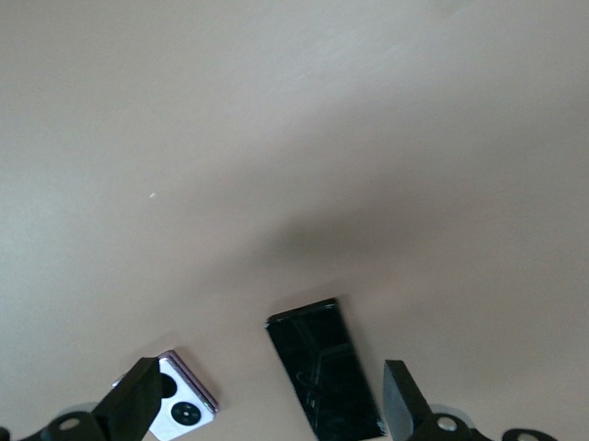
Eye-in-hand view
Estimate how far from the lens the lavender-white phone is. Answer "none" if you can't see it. Roughly 379 millimeters.
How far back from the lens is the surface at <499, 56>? Roughly 268 millimeters from the viewpoint.
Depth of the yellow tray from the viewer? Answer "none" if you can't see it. none
